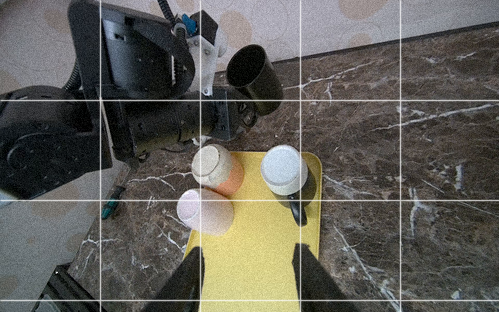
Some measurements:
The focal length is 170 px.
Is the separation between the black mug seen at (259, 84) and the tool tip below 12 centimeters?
no

